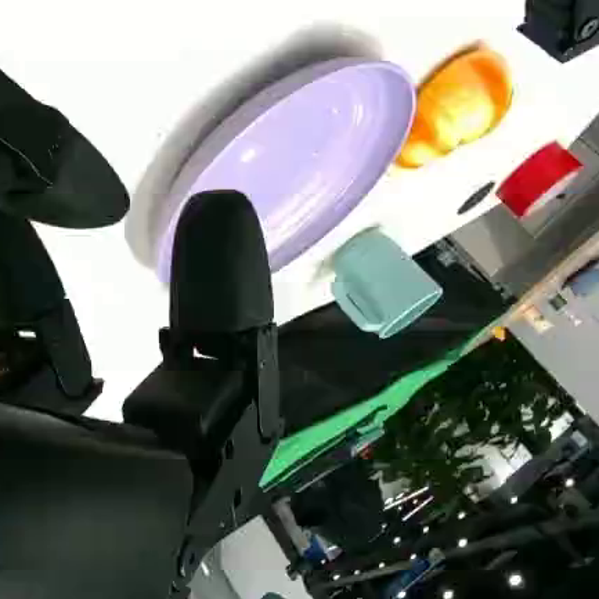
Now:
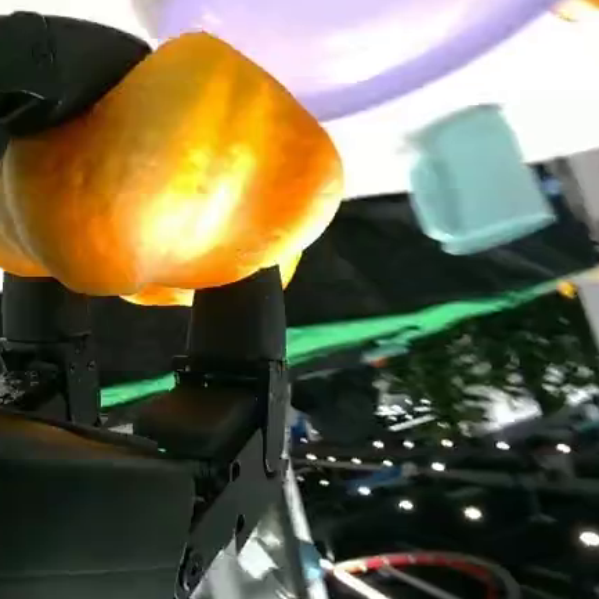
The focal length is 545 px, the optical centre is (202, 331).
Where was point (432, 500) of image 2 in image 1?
[470, 581]
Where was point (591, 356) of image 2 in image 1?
[550, 385]
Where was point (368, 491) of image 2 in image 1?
[404, 594]
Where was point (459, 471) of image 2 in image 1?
[485, 540]
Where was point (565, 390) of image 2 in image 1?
[544, 425]
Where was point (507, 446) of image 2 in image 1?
[516, 498]
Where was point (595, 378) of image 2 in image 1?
[565, 404]
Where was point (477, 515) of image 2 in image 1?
[520, 581]
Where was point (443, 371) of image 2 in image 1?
[428, 443]
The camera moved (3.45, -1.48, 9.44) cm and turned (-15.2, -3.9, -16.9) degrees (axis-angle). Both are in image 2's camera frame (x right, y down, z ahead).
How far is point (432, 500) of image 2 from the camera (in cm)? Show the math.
Match in image 1: (470, 581)
Lens distortion: small
Without the rotation = (470, 581) rotated by (15.2, 3.9, 16.9) degrees = (429, 494)
Parallax in y = 494 - 500 = -6 px, too small to triangulate
Depth by eye ≈ 437.4 cm
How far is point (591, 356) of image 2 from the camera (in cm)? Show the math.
Match in image 1: (550, 385)
Lens distortion: small
Without the rotation = (550, 385) rotated by (15.2, 3.9, 16.9) degrees = (587, 349)
Parallax in y = 349 - 356 = -7 px, too small to triangulate
Depth by eye ≈ 359.6 cm
